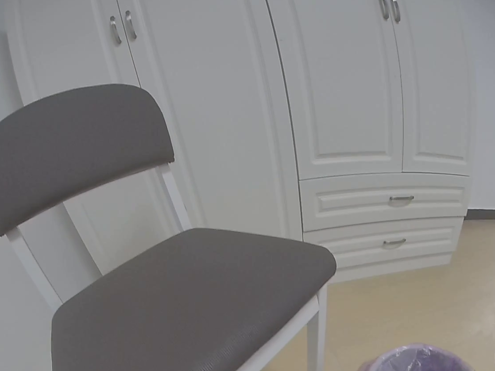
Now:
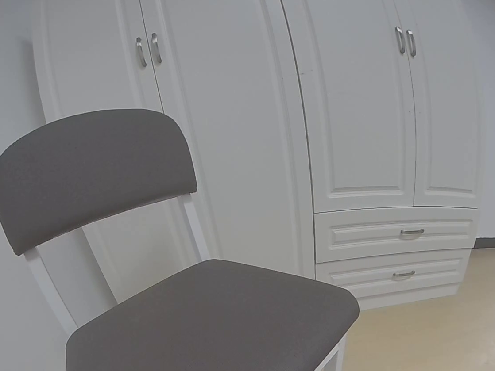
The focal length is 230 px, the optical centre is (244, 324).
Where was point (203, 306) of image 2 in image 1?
[179, 270]
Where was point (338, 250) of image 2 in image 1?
[326, 218]
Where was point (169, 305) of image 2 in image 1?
[148, 273]
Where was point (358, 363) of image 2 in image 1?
[348, 331]
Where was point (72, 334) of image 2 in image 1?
[57, 310]
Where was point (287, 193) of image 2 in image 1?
[270, 160]
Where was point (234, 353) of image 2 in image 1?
[205, 309]
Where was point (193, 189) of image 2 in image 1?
[171, 159]
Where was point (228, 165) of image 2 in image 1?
[208, 135]
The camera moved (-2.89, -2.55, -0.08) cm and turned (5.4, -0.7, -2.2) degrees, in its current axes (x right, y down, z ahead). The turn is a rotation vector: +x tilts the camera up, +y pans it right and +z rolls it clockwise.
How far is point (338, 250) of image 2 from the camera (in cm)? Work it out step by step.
Same point in image 1: (326, 218)
Lens distortion: too large to triangulate
Estimated depth ≈ 77.6 cm
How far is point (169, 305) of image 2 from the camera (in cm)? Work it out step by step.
Same point in image 1: (148, 273)
Lens distortion: too large to triangulate
Estimated depth ≈ 36.9 cm
